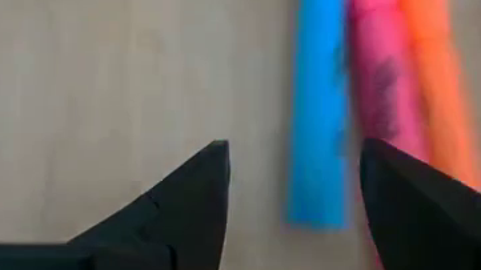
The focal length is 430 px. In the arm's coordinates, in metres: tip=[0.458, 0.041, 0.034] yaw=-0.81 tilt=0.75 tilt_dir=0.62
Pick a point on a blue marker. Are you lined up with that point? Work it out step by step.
Blue marker: pixel (320, 104)
Going straight down, the gripper lands at: (270, 175)
Gap right in the picture ≈ 0.014 m
Gap up in the picture ≈ 0.019 m
Picture right, in the arm's axes = (cos(yaw), sin(yaw)) = (cos(-0.81), sin(-0.81)) = (0.689, -0.724)
Picture up, in the arm's axes = (-sin(yaw), cos(yaw)) = (0.724, 0.689)
Move = gap right · picture right + gap up · picture up = 0.014 · (0.689, -0.724) + 0.019 · (0.724, 0.689) = (0.023, 0.003) m
Target = tip + move = (0.458, 0.041) + (0.023, 0.003) = (0.481, 0.044) m
Length of the move = √(0.023² + 0.003²) = 0.023 m
Lined up (within 0.02 m)? 0.023 ≥ 0.02, so no
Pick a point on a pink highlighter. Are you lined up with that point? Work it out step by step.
Pink highlighter: pixel (383, 67)
Going straight down, the gripper lands at: (270, 175)
Gap right in the picture ≈ 0.035 m
Gap up in the picture ≈ 0.033 m
Picture right, in the arm's axes = (cos(yaw), sin(yaw)) = (cos(-0.81), sin(-0.81)) = (0.689, -0.724)
Picture up, in the arm's axes = (-sin(yaw), cos(yaw)) = (0.724, 0.689)
Move = gap right · picture right + gap up · picture up = 0.035 · (0.689, -0.724) + 0.033 · (0.724, 0.689) = (0.048, -0.003) m
Target = tip + move = (0.458, 0.041) + (0.048, -0.003) = (0.506, 0.038) m
Length of the move = √(0.048² + (-0.003)²) = 0.048 m
Lined up (within 0.02 m)? 0.048 ≥ 0.02, so no
